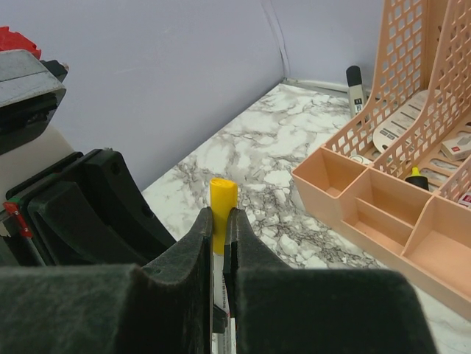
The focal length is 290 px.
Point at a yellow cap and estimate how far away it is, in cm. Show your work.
Pixel: (223, 189)
Edge pixels: (223, 179), (223, 245)
Span in the image = 245 - 179 = 66 px
Real span ≈ 3.3 cm
Distance = focal length * real span / span in the image = 290 * 3.3 / 66 = 14.5 cm
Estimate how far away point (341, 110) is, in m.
0.606
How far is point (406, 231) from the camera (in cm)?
32.8
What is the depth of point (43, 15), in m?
0.496
